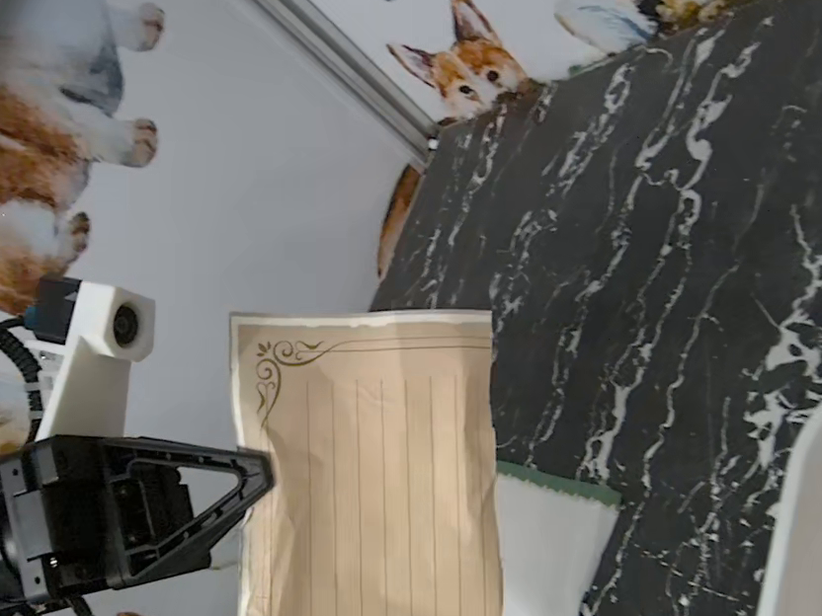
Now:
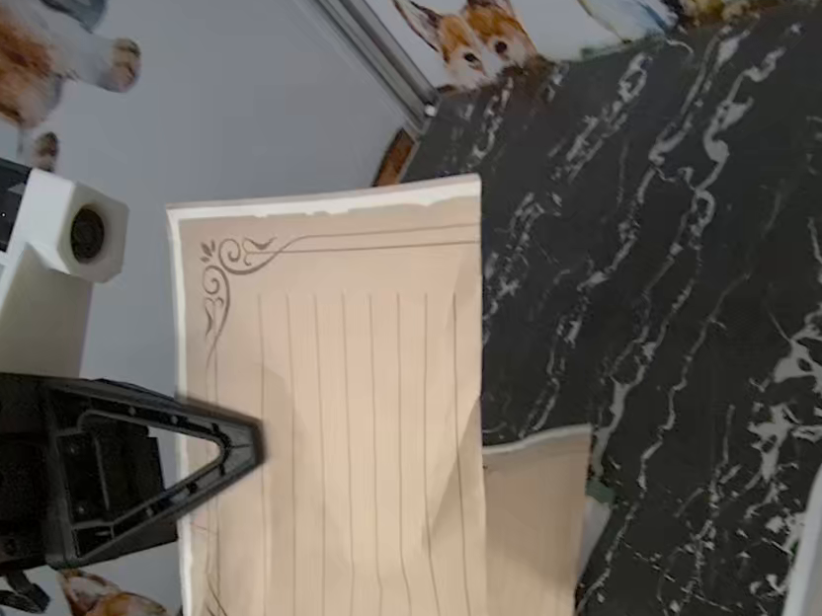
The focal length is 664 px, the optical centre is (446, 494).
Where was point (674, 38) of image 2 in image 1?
[654, 45]
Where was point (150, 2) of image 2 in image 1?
[163, 82]
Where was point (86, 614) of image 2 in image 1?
out of view
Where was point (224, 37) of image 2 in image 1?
[233, 103]
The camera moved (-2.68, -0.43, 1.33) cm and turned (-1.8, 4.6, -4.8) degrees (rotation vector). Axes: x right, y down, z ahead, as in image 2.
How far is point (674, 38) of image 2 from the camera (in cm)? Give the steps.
Match in image 1: (654, 45)
Lens distortion: small, but non-square pixels can throw off triangulation
Depth ≈ 50.9 cm
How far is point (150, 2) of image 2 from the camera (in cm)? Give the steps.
Match in image 1: (163, 82)
Lens distortion: small, but non-square pixels can throw off triangulation
Depth ≈ 60.1 cm
